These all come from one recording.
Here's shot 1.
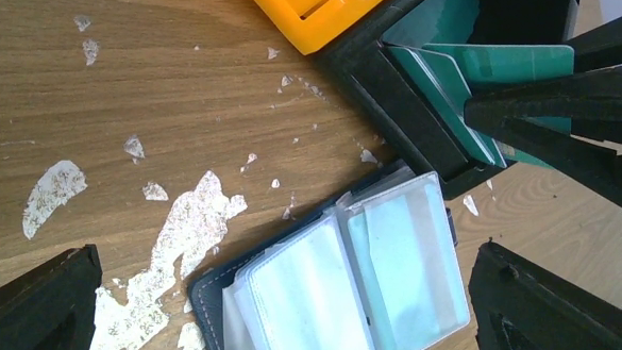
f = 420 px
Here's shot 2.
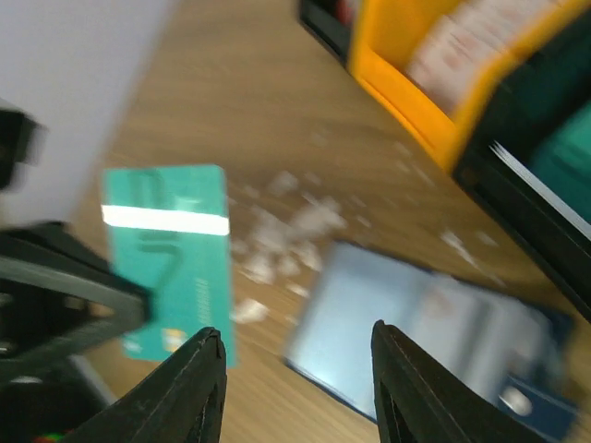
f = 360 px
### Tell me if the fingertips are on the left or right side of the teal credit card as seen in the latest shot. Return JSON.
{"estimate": "right"}

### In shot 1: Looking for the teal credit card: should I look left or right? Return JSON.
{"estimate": "right"}

